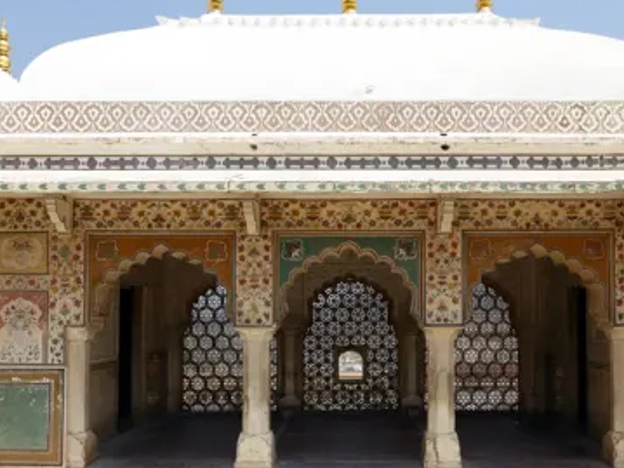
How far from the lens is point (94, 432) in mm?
10907

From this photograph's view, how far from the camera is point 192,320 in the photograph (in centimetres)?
1473

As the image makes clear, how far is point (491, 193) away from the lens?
8739 millimetres

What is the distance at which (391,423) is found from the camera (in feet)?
42.8

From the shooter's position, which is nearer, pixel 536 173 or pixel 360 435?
pixel 536 173

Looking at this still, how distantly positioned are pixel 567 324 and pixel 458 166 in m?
4.33

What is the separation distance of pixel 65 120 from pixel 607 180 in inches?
250

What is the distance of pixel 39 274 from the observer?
32.2 ft

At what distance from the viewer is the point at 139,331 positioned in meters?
13.6

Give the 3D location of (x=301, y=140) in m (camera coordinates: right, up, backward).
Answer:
(-0.11, 1.13, -9.91)

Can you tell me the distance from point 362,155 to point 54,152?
3.69 meters

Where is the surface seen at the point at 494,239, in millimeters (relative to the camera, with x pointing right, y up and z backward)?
(2162, -58, -9644)

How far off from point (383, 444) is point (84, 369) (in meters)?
4.10

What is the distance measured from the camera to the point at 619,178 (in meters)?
8.82

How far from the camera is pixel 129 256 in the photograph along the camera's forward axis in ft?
32.5

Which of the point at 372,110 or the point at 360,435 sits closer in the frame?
the point at 372,110

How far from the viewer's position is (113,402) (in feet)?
40.6

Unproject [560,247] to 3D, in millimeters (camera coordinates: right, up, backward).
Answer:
(2938, -161, -9604)

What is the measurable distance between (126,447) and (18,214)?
12.0 feet

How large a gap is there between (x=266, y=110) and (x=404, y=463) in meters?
4.62
